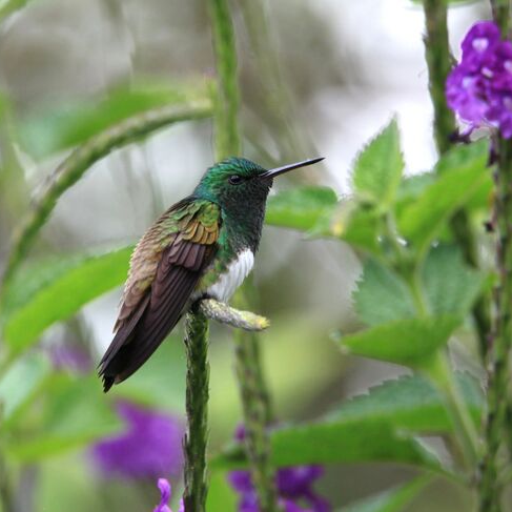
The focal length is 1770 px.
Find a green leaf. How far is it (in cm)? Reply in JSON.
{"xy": [335, 446], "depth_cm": 54.8}
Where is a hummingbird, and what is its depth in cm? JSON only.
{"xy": [190, 259], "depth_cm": 43.6}
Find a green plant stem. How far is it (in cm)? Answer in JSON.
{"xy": [85, 162], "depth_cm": 49.7}
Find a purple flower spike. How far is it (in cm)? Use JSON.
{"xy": [504, 86], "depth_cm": 49.3}
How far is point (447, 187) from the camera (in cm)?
51.8
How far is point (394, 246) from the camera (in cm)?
53.1
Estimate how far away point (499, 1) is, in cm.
49.1
